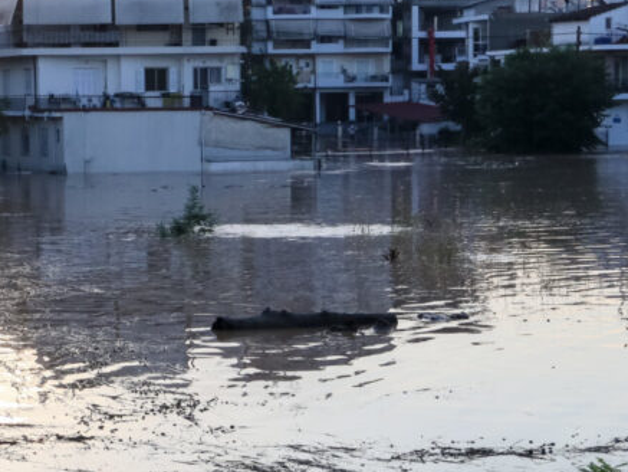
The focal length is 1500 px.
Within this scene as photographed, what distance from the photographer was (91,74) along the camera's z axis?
6586 cm

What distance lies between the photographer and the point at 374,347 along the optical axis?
52.1 feet

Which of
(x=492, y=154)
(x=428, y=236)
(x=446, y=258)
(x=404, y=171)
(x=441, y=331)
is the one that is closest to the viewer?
(x=441, y=331)

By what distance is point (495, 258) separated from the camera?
84.5 ft

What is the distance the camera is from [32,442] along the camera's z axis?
36.9ft

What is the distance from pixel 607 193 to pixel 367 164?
2257 centimetres

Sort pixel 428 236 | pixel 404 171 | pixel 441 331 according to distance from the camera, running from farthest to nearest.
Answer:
pixel 404 171
pixel 428 236
pixel 441 331

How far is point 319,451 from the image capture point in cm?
1100

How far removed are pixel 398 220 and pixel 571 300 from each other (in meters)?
14.9

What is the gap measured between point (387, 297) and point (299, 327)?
3.35 m

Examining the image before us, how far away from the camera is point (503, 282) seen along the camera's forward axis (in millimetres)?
22071

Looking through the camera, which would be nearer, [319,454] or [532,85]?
[319,454]

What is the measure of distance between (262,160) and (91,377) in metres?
50.1

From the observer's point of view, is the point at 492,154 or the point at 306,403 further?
the point at 492,154

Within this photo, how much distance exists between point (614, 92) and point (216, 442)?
70450 millimetres

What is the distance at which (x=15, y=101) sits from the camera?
2587 inches

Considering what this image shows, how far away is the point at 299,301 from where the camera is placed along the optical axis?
65.1 ft

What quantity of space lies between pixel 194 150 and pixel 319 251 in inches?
1430

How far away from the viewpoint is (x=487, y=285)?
21714 mm

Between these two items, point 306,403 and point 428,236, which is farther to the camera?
point 428,236

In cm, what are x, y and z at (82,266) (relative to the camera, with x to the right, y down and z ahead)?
(-384, 52, 2477)

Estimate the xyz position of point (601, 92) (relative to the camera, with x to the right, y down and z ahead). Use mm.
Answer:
(14185, -7105, 76383)

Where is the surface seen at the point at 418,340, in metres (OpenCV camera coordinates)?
(1.12, 1.12, 16.40)
